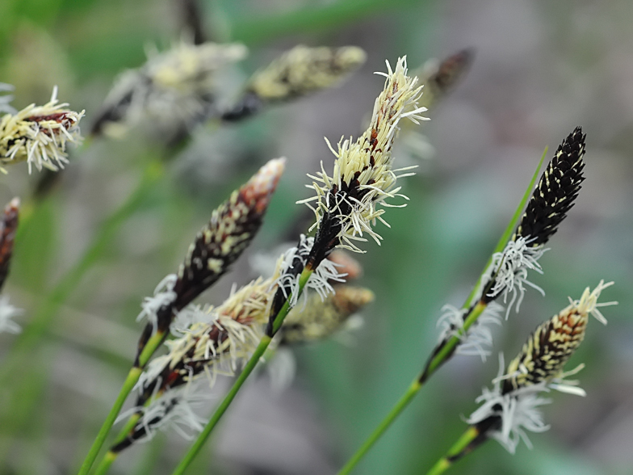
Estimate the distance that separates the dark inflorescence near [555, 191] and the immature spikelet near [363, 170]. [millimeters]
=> roughly 15 mm
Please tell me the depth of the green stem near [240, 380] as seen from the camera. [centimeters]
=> 7.7 cm.
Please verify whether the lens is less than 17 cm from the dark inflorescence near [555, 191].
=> Yes.
